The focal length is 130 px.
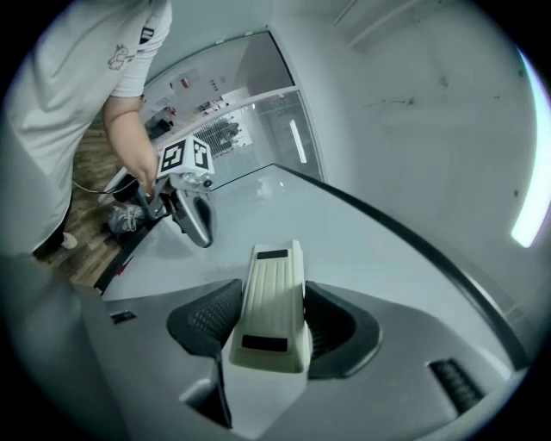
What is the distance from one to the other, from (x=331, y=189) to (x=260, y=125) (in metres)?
1.402

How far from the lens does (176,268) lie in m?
0.232

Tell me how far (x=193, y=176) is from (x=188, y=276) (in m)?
0.183

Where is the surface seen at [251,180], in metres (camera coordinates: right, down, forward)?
(-0.121, -0.196, 0.625)

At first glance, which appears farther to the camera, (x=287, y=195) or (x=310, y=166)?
(x=310, y=166)

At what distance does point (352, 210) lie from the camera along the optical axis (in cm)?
19.5

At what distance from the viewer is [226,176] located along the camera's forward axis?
4.674 ft

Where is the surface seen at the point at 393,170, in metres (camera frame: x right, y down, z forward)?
(2.017, -0.854, 1.704)

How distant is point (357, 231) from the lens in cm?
15.9

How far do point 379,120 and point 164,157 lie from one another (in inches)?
97.47

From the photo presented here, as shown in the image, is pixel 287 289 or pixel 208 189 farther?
pixel 208 189

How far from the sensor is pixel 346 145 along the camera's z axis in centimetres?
146.6

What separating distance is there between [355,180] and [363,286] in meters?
2.043

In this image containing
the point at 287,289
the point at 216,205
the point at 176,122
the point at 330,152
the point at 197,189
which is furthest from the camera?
the point at 176,122

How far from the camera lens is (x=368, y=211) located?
178 millimetres

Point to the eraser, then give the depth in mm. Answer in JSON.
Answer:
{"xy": [274, 302], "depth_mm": 87}

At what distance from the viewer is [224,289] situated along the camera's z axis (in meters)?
0.071

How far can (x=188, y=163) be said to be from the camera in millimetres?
177
